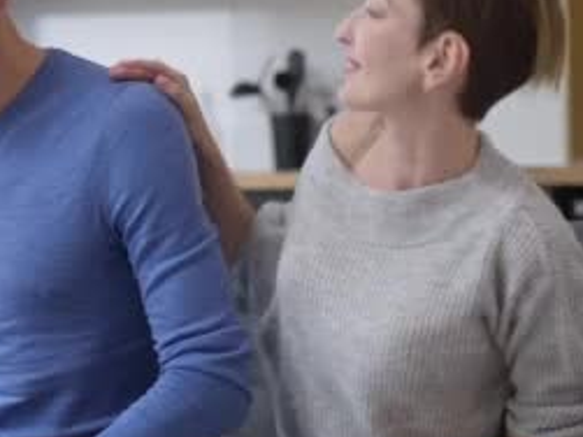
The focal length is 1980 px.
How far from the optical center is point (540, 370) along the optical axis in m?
2.05

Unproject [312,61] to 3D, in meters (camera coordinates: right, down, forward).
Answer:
(0.06, -0.44, 5.50)

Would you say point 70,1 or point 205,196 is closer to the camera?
point 205,196

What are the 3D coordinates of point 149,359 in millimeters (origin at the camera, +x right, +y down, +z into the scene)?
(-156, 155, 2175)

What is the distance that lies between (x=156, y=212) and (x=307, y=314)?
0.70 feet

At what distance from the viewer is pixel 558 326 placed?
205 cm

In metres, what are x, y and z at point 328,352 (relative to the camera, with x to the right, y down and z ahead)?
(0.04, 0.14, 2.13)

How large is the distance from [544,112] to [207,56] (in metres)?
0.95

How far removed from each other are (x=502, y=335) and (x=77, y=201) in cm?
47

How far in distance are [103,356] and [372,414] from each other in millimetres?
298

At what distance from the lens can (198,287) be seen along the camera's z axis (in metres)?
2.06

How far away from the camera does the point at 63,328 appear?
2134mm

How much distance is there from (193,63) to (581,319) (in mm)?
3556

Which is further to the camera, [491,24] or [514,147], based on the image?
[514,147]

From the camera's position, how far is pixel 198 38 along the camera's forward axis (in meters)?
5.56

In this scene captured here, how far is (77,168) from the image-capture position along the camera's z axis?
213cm

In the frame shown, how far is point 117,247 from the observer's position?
2141 mm

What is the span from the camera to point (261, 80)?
548 cm

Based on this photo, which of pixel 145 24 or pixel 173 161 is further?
pixel 145 24

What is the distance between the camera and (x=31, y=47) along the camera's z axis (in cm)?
223

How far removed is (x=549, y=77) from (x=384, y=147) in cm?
20
